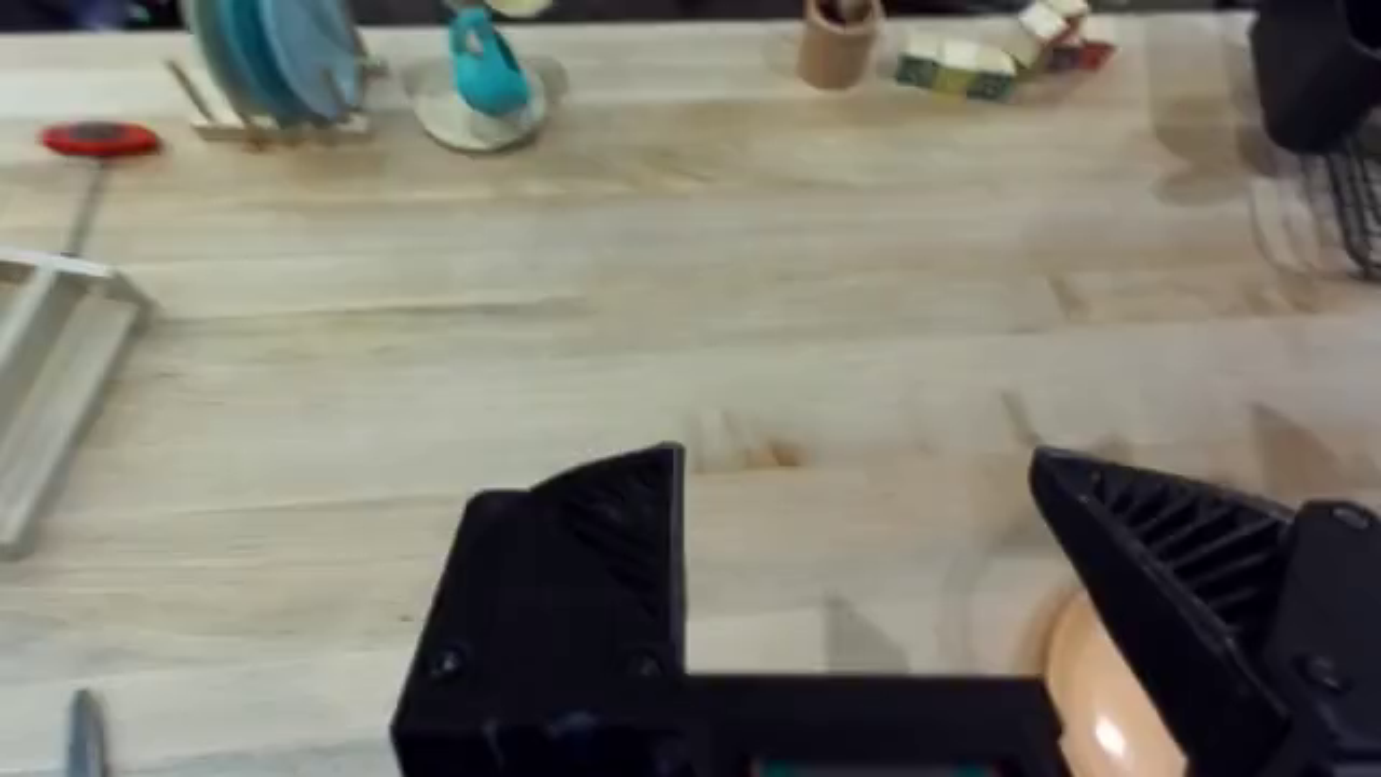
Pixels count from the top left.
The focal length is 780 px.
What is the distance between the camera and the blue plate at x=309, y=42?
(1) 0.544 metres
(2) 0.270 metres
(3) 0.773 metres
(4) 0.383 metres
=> (1) 0.544 metres
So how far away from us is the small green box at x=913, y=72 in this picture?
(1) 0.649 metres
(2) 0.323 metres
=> (1) 0.649 metres
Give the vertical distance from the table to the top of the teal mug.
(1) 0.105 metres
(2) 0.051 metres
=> (1) 0.105 metres
